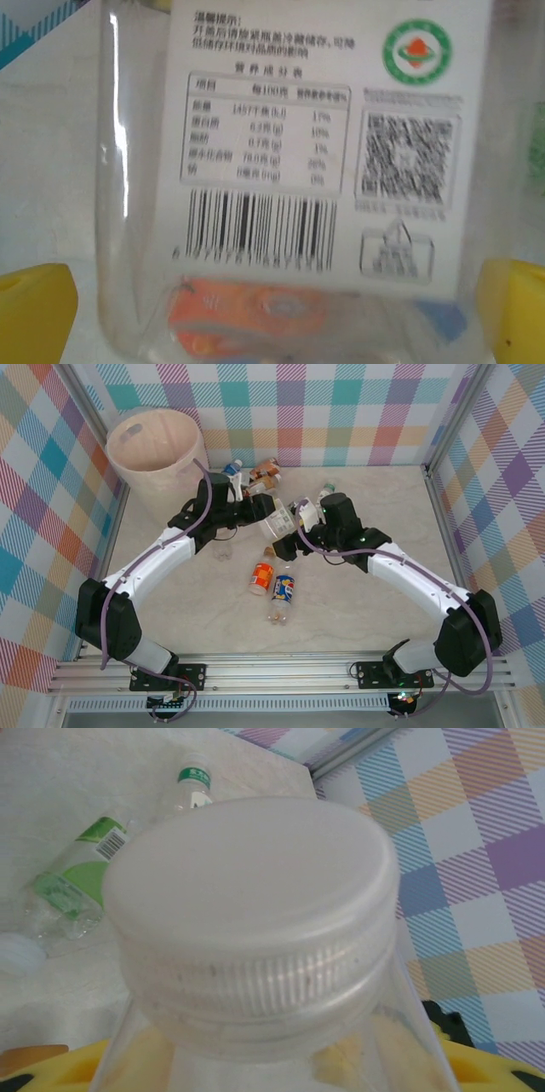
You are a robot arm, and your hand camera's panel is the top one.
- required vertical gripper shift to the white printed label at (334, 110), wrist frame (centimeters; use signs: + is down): -4.3
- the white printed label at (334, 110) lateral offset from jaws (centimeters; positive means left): -1.1
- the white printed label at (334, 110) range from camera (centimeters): 7.5
